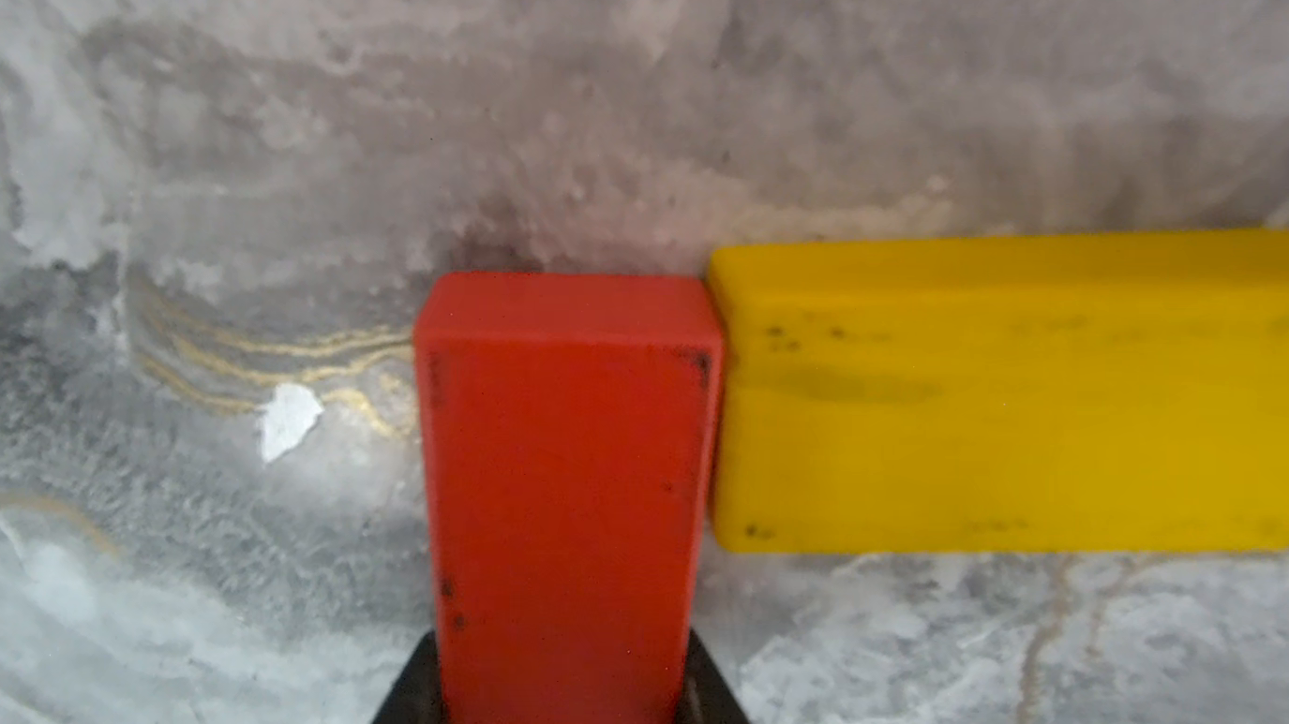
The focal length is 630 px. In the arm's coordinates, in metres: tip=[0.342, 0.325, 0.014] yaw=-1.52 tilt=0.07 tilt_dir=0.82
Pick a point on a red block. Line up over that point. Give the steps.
Red block: pixel (590, 507)
Where the gripper would land: (569, 660)
Error right in the image: about 0.003 m
Error up in the image: about 0.042 m
Image right, in the arm's axes = (cos(yaw), sin(yaw)) = (cos(-1.52), sin(-1.52)) = (0.051, -0.999)
Image up, in the arm's axes = (-sin(yaw), cos(yaw)) = (0.999, 0.051)
Move = error right * image right + error up * image up = 0.003 * (0.051, -0.999) + 0.042 * (0.999, 0.051) = (0.042, -0.001) m
Target = tip + move = (0.342, 0.325) + (0.042, -0.001) = (0.384, 0.324) m
Distance to move = sqrt(0.042^2 + (-0.001)^2) = 0.042 m
Lined up before moving (within 0.02 m)? 0.042 >= 0.02, so no
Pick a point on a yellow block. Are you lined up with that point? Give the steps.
Yellow block: pixel (1058, 393)
Where the gripper would land: (569, 660)
Error right in the image: about 0.046 m
Error up in the image: about 0.056 m
Image right, in the arm's axes = (cos(yaw), sin(yaw)) = (cos(-1.52), sin(-1.52)) = (0.051, -0.999)
Image up, in the arm's axes = (-sin(yaw), cos(yaw)) = (0.999, 0.051)
Move = error right * image right + error up * image up = 0.046 * (0.051, -0.999) + 0.056 * (0.999, 0.051) = (0.058, -0.043) m
Target = tip + move = (0.342, 0.325) + (0.058, -0.043) = (0.400, 0.282) m
Distance to move = sqrt(0.058^2 + (-0.043)^2) = 0.072 m
Lined up (within 0.02 m)? 0.072 >= 0.02, so no
